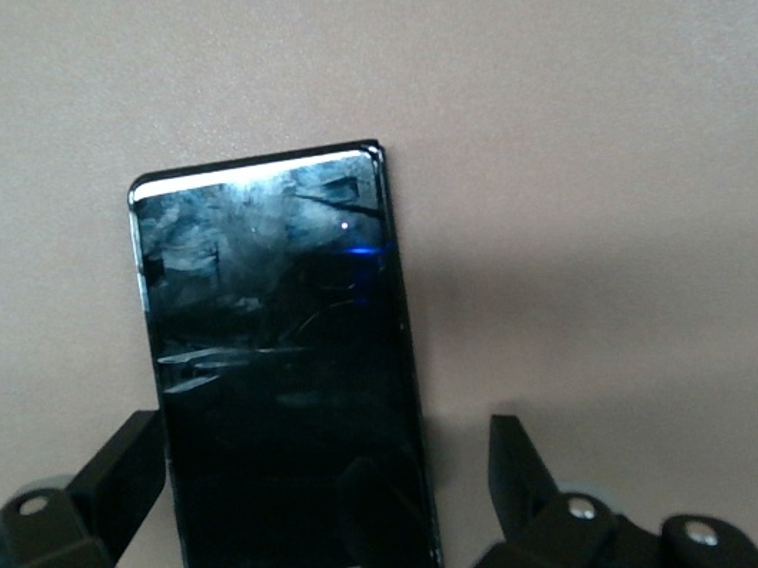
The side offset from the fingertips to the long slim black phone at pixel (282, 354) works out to 13 mm to the left.
